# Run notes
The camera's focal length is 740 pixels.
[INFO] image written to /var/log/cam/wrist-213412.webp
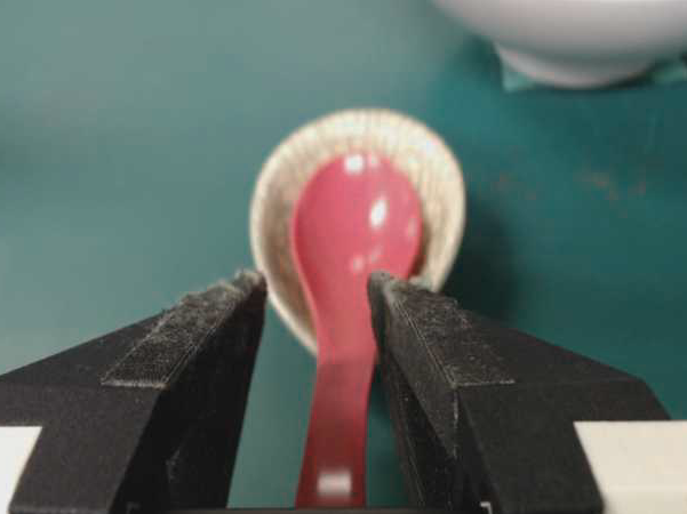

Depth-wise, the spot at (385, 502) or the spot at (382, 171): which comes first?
the spot at (385, 502)
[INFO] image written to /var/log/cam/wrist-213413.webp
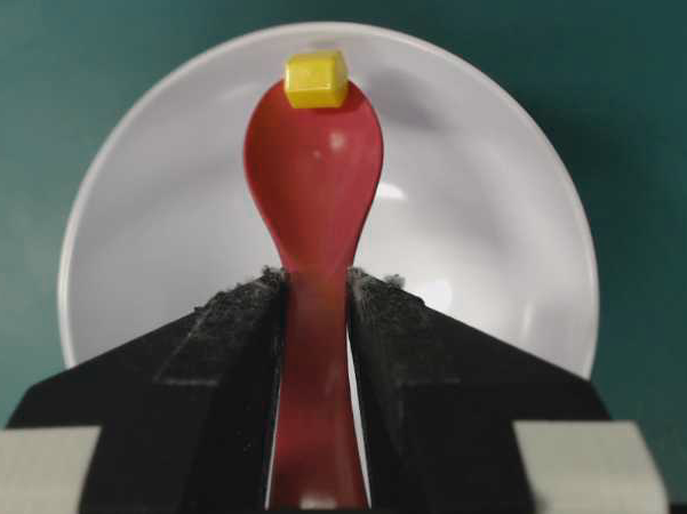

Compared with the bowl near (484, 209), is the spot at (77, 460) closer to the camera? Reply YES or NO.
YES
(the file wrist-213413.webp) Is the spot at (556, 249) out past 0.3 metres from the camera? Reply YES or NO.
NO
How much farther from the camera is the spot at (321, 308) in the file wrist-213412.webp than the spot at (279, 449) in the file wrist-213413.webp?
0.078 metres
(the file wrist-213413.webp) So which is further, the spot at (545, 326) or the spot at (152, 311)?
the spot at (152, 311)
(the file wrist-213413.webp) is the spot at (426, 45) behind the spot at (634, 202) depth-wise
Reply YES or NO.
NO
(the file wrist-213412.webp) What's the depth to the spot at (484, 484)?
0.079 metres
